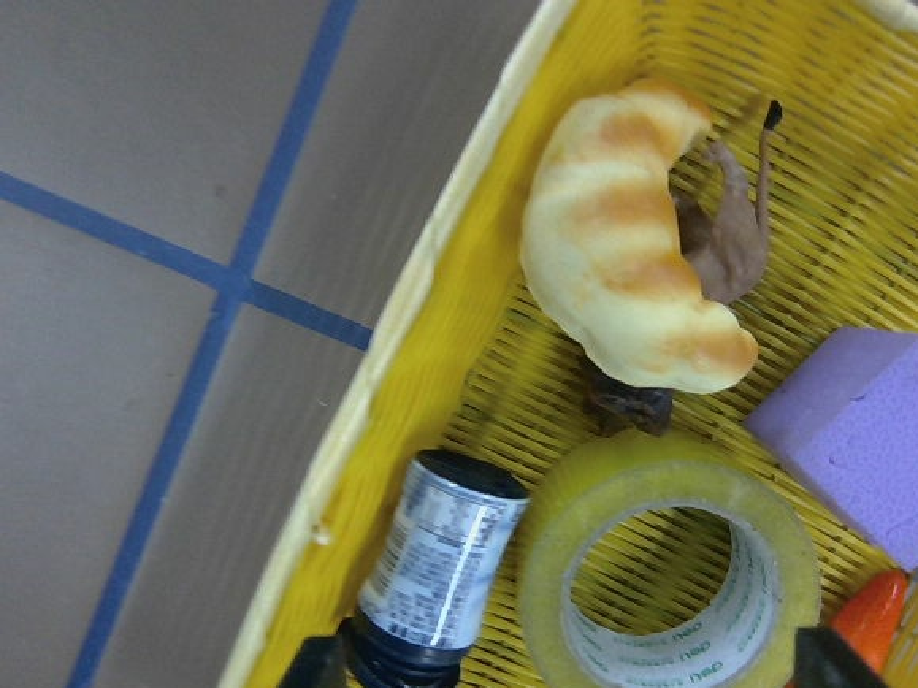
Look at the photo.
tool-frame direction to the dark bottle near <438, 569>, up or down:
Down
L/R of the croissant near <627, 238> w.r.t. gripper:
Right
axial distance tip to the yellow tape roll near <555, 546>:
10.6 cm
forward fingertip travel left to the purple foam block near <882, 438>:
10.4 cm
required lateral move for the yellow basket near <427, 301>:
Left
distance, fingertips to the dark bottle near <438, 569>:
11.3 cm
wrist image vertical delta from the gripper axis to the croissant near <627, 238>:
Up 9.4 cm
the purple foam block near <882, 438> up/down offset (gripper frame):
Up 2.6 cm
